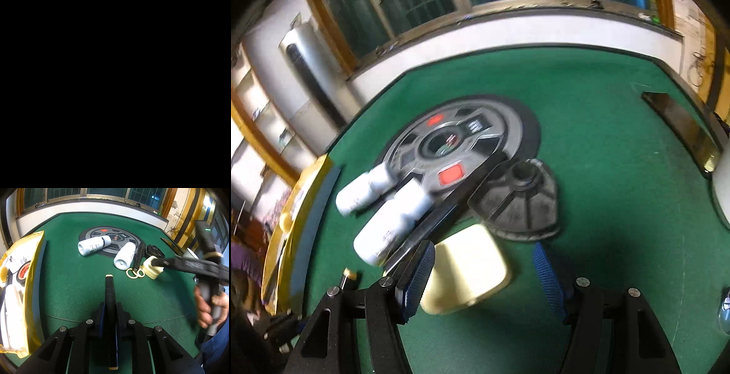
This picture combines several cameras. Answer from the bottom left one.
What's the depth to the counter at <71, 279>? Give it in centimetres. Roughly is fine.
Roughly 14 centimetres from the viewpoint.
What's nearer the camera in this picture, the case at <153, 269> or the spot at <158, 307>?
Closer: the spot at <158, 307>
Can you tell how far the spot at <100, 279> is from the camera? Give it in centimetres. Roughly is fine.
15 centimetres or so.
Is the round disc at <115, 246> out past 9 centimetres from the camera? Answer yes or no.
Yes.
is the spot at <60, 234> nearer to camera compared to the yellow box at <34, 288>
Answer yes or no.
No.
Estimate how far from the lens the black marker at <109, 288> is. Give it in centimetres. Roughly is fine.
I'd estimate 13 centimetres.
